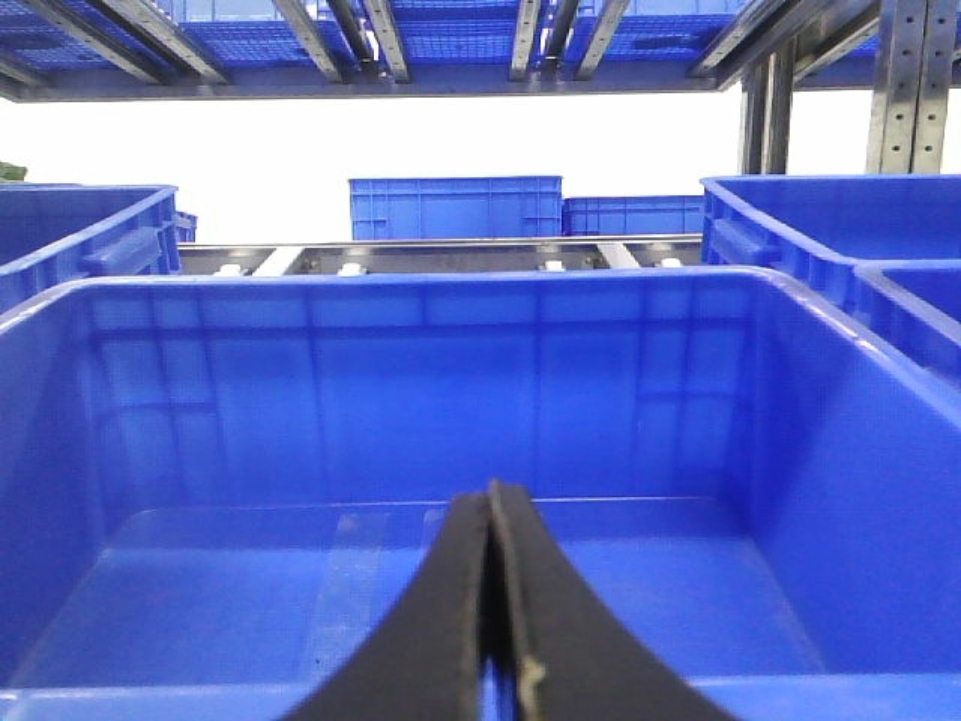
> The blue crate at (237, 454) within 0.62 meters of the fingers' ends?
Yes
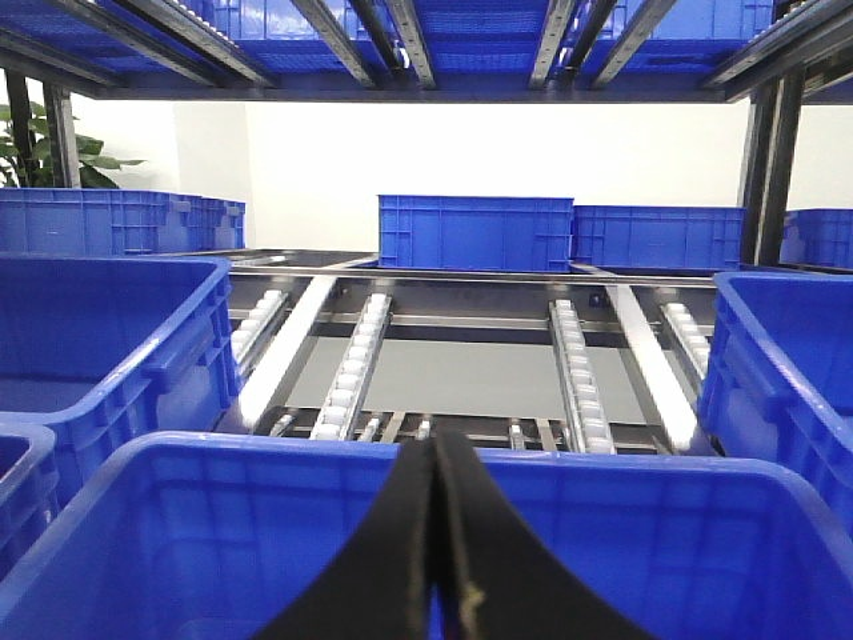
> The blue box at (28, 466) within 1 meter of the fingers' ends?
Yes
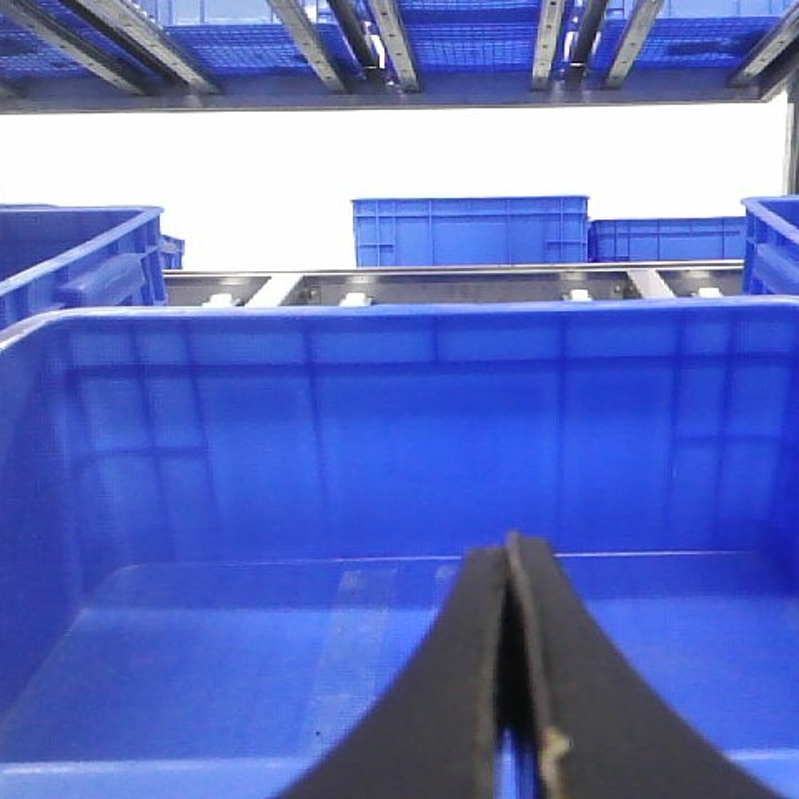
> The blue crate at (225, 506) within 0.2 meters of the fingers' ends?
No
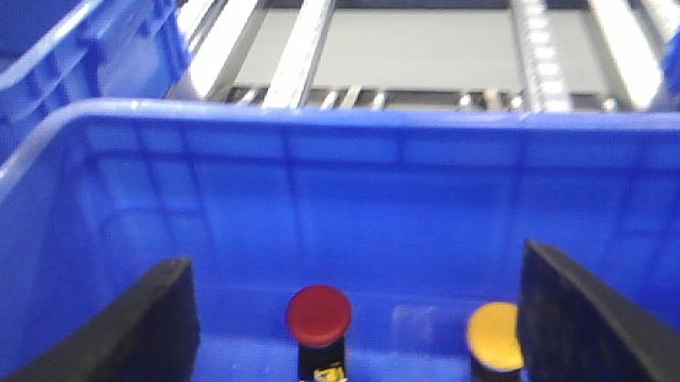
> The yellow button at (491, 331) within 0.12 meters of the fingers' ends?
No
